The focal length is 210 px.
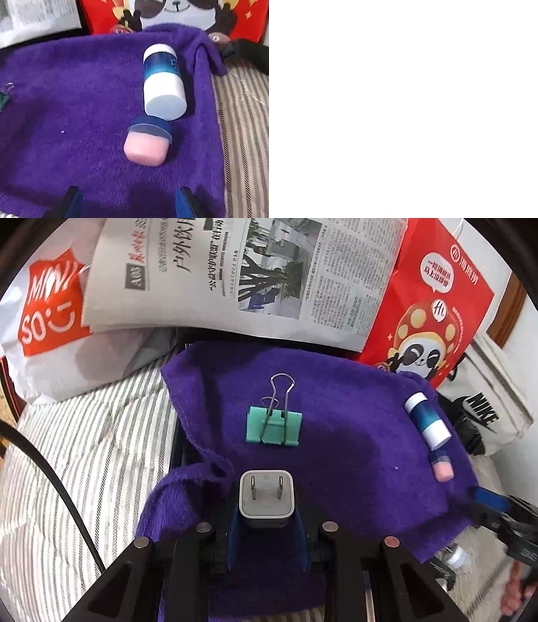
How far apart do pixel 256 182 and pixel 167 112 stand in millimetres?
96

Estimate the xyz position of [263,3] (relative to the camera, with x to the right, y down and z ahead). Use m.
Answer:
(0.149, -0.129, 0.192)

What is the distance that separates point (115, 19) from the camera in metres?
0.242

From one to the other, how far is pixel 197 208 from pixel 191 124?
105 millimetres

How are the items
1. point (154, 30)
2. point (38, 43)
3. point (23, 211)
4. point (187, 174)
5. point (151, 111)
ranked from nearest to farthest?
point (23, 211) < point (187, 174) < point (151, 111) < point (154, 30) < point (38, 43)

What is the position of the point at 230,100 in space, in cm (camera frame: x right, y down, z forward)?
(9.9, -1.1, 20.4)

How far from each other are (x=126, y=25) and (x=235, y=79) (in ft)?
0.465

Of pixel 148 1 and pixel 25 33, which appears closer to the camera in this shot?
pixel 148 1

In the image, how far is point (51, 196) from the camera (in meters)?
0.155

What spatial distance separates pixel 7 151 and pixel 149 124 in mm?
151

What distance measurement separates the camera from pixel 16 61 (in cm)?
27.2

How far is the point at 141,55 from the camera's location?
24.0 cm

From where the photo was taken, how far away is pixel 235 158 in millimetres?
161

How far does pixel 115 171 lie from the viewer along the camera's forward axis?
163mm

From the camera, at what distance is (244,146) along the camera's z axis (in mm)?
167

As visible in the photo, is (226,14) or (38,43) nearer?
(226,14)

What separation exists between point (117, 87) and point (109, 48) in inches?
2.16

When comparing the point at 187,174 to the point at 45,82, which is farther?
the point at 45,82

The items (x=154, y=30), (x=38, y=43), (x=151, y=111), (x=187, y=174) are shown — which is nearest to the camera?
(x=187, y=174)

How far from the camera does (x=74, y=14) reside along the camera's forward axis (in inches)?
9.36

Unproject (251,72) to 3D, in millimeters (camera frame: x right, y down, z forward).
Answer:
(142, -48, 228)

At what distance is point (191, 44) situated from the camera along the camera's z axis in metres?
0.213

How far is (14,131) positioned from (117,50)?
0.493ft
